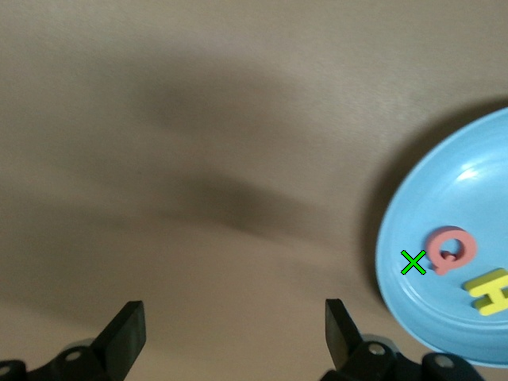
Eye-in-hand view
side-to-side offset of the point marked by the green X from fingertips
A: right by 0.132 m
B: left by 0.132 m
A
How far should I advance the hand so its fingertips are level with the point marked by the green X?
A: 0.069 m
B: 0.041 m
A
